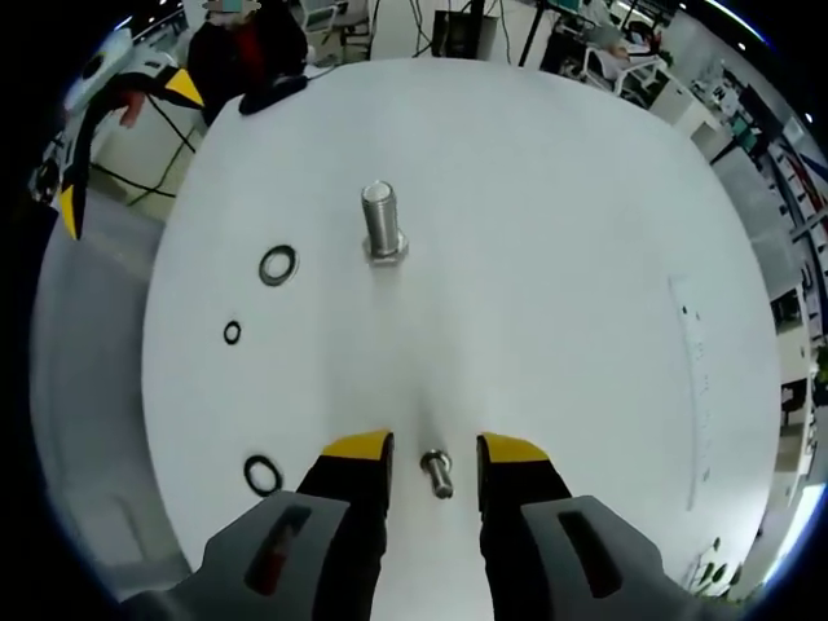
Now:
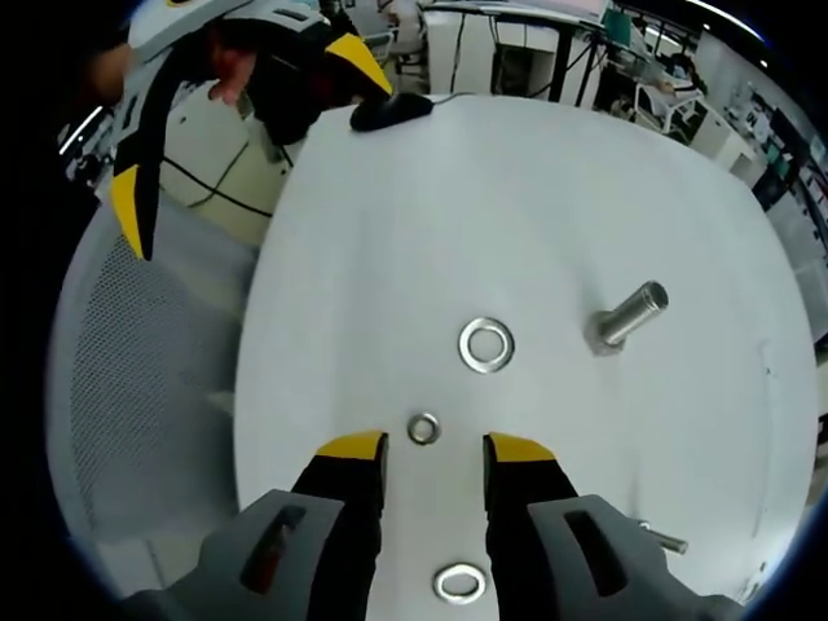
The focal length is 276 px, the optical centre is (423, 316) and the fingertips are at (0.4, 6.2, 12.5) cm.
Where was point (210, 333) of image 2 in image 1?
[128, 293]
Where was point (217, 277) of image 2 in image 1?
[135, 251]
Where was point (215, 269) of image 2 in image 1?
[133, 246]
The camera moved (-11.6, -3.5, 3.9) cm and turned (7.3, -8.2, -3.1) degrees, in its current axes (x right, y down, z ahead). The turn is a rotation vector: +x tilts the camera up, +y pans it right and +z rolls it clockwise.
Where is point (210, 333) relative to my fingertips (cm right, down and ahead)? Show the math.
Same point in image 1: (128, 293)
Lens distortion: too large to triangulate
Depth by eye ≈ 17.1 cm
Right of the camera ≈ -17.0 cm
Down from the camera ≈ 1.3 cm
From the fingertips = (right, down, depth) - fingertips = (-17.0, 1.3, 17.1) - (0.4, 6.2, 12.5) = (-17.4, -4.9, 4.6) cm
Between the fingers? no
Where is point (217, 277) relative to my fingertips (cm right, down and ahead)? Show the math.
Same point in image 1: (135, 251)
Lens distortion: too large to triangulate
Depth by eye ≈ 18.4 cm
Right of the camera ≈ -17.4 cm
Down from the camera ≈ -3.3 cm
From the fingertips = (right, down, depth) - fingertips = (-17.4, -3.3, 18.4) - (0.4, 6.2, 12.5) = (-17.8, -9.5, 5.9) cm
Between the fingers? no
